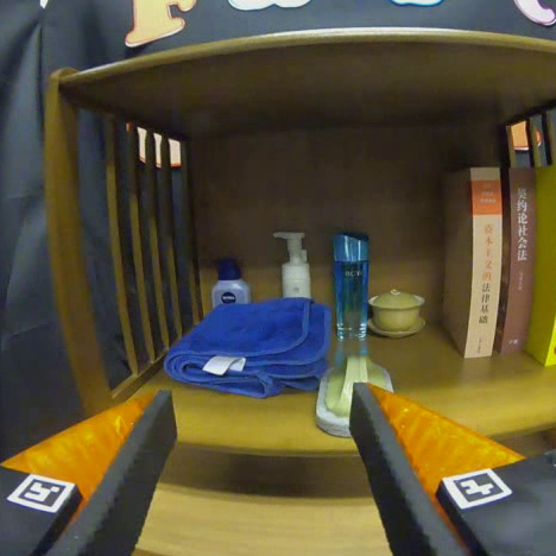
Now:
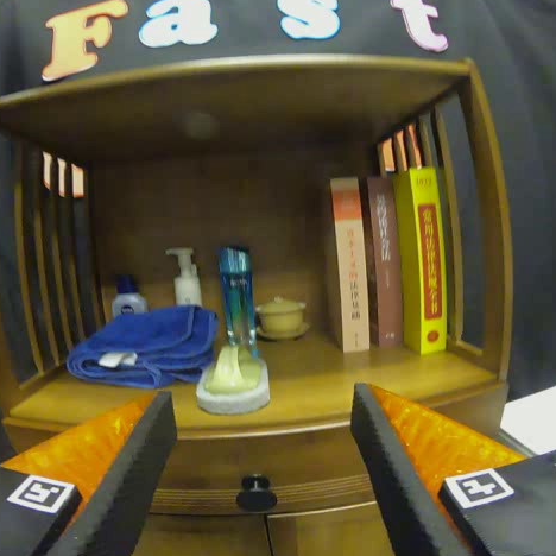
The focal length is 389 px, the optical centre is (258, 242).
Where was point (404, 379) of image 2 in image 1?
[522, 397]
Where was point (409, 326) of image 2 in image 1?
[536, 334]
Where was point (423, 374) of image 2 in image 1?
[543, 392]
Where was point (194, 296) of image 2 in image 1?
[303, 285]
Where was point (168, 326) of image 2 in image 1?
[280, 326]
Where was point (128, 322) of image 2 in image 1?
[234, 319]
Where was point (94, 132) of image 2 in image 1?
[189, 103]
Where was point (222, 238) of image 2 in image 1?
[337, 221]
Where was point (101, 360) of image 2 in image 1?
[206, 365]
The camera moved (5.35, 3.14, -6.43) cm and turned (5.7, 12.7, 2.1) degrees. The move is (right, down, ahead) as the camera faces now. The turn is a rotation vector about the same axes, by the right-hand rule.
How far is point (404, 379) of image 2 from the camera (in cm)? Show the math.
Match in image 1: (522, 397)
Lens distortion: too large to triangulate
Depth ≈ 40.4 cm
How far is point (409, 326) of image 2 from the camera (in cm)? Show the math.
Match in image 1: (536, 334)
Lens distortion: too large to triangulate
Depth ≈ 51.8 cm
